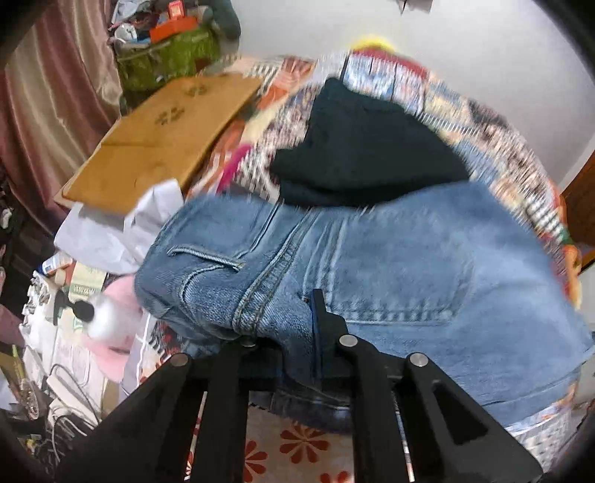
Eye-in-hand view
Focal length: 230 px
**How far is the spot at (337, 140) to the spot at (342, 86)? In centimetres, please. A rough figure will do.**
Approx. 22 centimeters

**how far past the spot at (276, 422) is the spot at (376, 167), depth-wise
In centimetres, please. A rough figure will do.**
Approx. 13 centimeters

**How far does the camera sit from the spot at (337, 140)? In centimetres, please. A rough figure will do.**
Approx. 28 centimeters

**How far from the camera would you say the spot at (342, 86) is? In centimetres, please. A rough figure will do.**
Approx. 39 centimeters

**What depth would a depth sensor at the camera report for the spot at (150, 388)? In centimetres, please. A rough figure will do.**
Approx. 5 centimeters

**I'd like the distance from the camera to the spot at (254, 125). In centimetres, please. A rough figure will do.**
Approx. 35 centimeters

